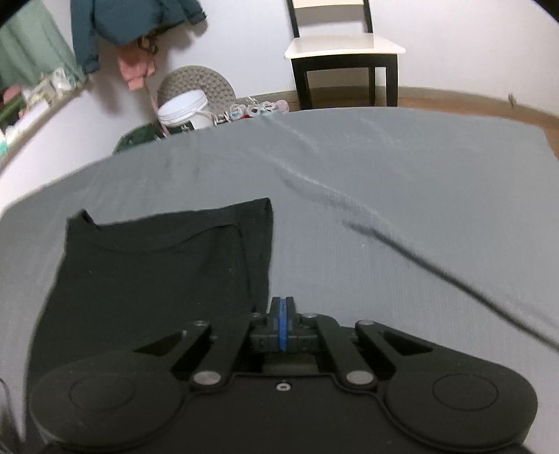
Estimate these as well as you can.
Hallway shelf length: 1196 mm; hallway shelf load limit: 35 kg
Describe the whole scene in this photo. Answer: A dark piece of cloth lies on a broad grey surface, with a black gripper reaching in from the bottom of the view. Behind the surface, a chair with a dark frame and a pale seat stands against a white wall. To the left of the chair are a white bucket-like container, some hanging clothes and other household clutter.
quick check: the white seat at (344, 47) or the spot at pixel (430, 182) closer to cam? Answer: the spot at pixel (430, 182)
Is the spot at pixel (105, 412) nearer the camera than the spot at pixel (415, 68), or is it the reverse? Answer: the spot at pixel (105, 412)
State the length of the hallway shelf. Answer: 1196 mm
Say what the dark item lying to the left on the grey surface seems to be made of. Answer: It seems to be made of fabric.
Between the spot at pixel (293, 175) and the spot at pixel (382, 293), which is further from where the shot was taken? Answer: the spot at pixel (293, 175)
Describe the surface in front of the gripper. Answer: It is a broad, smooth grey surface with a few creases or ridges running across it.
